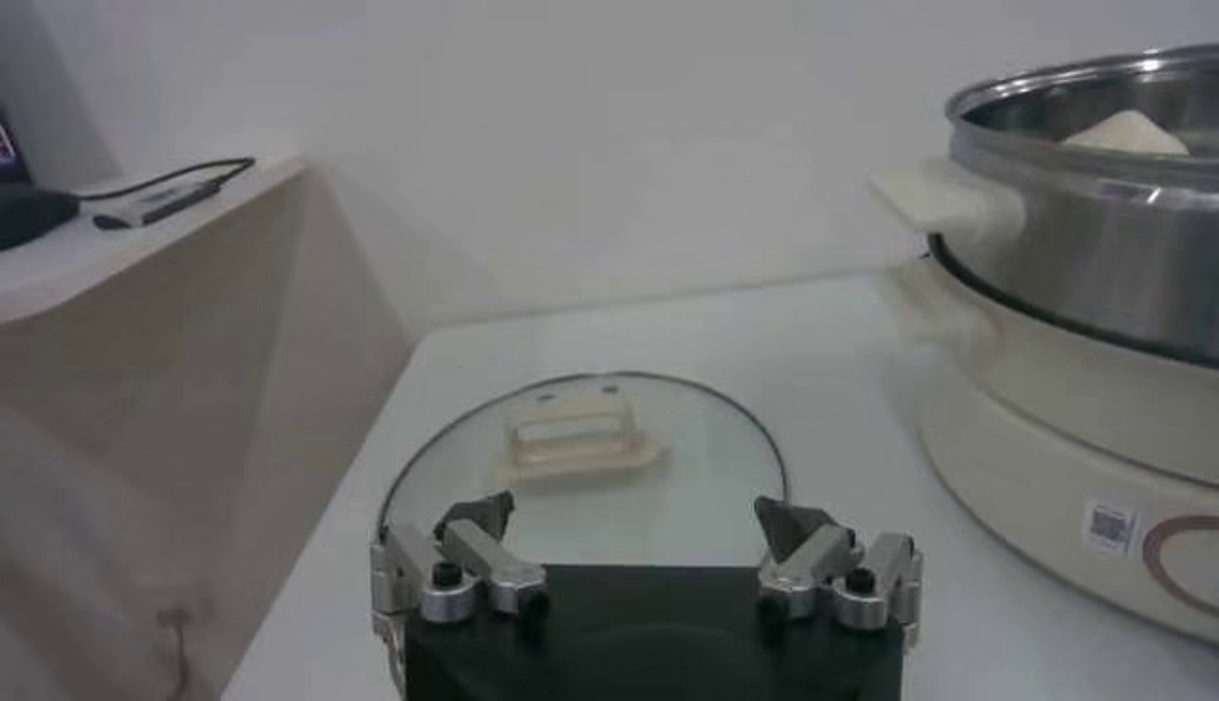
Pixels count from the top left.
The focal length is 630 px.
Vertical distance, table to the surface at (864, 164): 109 millimetres
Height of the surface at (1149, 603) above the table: 26 millimetres
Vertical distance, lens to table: 301 millimetres
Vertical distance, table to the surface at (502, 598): 199 millimetres
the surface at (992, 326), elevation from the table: 133 millimetres
